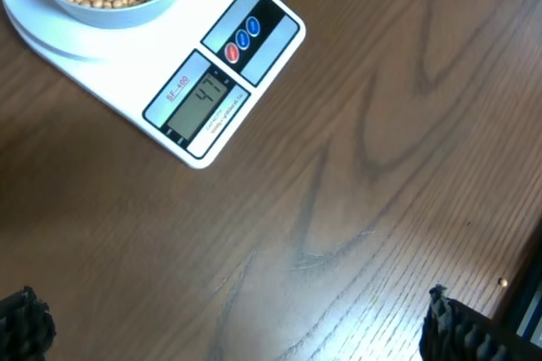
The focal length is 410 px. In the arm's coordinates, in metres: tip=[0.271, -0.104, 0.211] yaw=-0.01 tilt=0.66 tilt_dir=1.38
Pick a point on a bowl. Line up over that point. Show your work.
Bowl: at (108, 18)
Spot straight below the gripper: (198, 274)
Gap right in the picture ≈ -0.063 m
Gap up in the picture ≈ 0.159 m
Picture right, in the arm's axes = (cos(yaw), sin(yaw)) = (cos(-0.01), sin(-0.01)) = (1.000, -0.010)
Picture up, in the arm's axes = (-sin(yaw), cos(yaw)) = (0.010, 1.000)
Move = gap right × picture right + gap up × picture up = -0.063 × (1.000, -0.010) + 0.159 × (0.010, 1.000) = (-0.061, 0.160) m
Target = tip + move = (0.271, -0.104) + (-0.061, 0.160) = (0.210, 0.056) m
Length of the move = √((-0.061)² + 0.160²) = 0.171 m
Lined up before moving (within 0.02 m)? 0.171 ≥ 0.02, so no
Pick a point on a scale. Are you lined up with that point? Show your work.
Scale: at (181, 71)
Spot straight below the gripper: (198, 274)
Gap right in the picture ≈ -0.016 m
Gap up in the picture ≈ 0.149 m
Picture right, in the arm's axes = (cos(yaw), sin(yaw)) = (cos(-0.01), sin(-0.01)) = (1.000, -0.010)
Picture up, in the arm's axes = (-sin(yaw), cos(yaw)) = (0.010, 1.000)
Move = gap right × picture right + gap up × picture up = -0.016 × (1.000, -0.010) + 0.149 × (0.010, 1.000) = (-0.015, 0.149) m
Target = tip + move = (0.271, -0.104) + (-0.015, 0.149) = (0.256, 0.045) m
Length of the move = √((-0.015)² + 0.149²) = 0.150 m
Lined up (within 0.02 m)? 0.150 ≥ 0.02, so no
